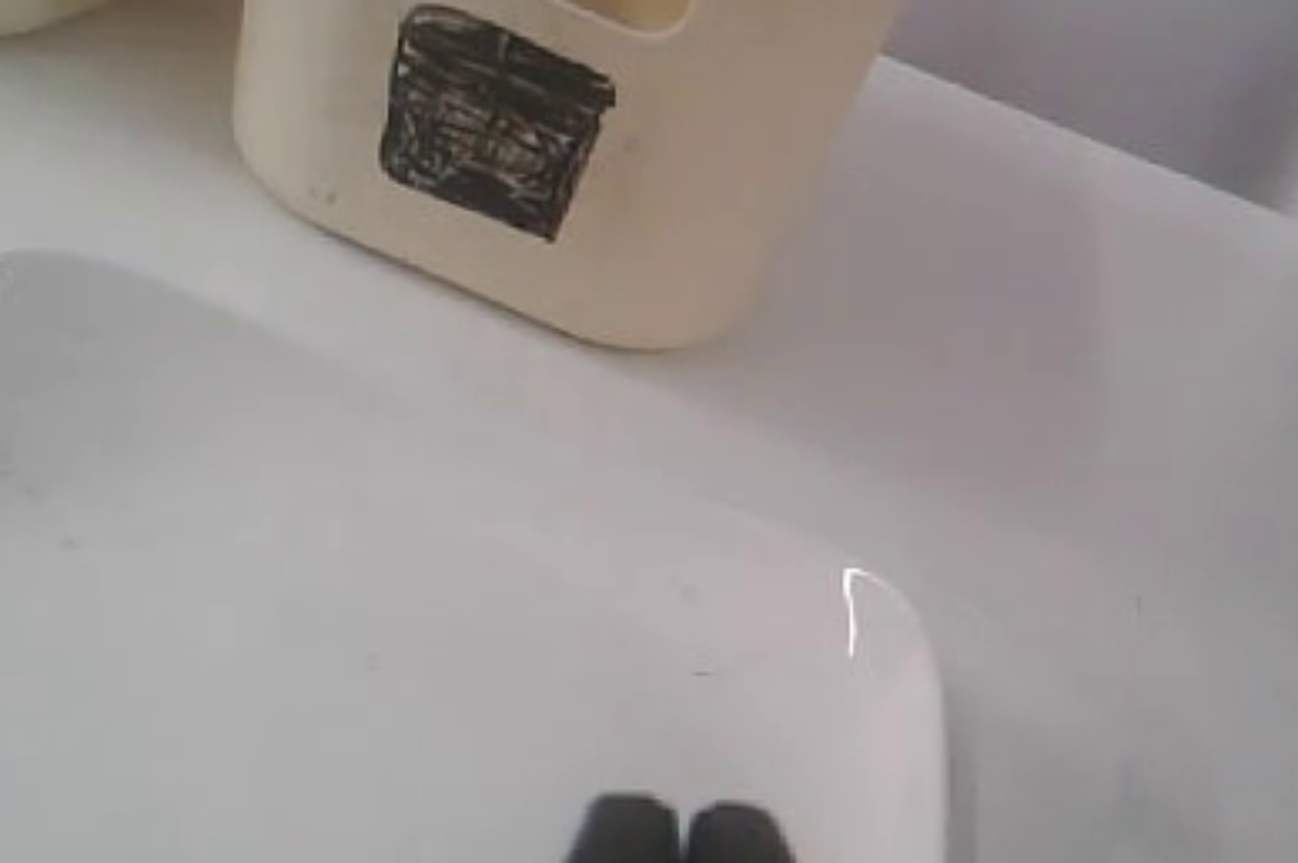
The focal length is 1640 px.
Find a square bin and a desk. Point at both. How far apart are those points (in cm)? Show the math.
Square bin: pixel (593, 242), depth ≈ 44.5 cm
Desk: pixel (1192, 747), depth ≈ 42.1 cm
Offset in the image plane ≈ 20.3 cm
Depth offset = 44.5 - 42.1 = 2.4 cm
Distance = √(offset in the image plane² + depth offset²) = √(20.3² + 2.4²) = 20.4 cm
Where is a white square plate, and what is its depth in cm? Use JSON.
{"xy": [125, 847], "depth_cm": 29.8}
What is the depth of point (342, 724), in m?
0.34
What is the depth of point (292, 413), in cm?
40.0
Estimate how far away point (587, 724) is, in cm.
35.7
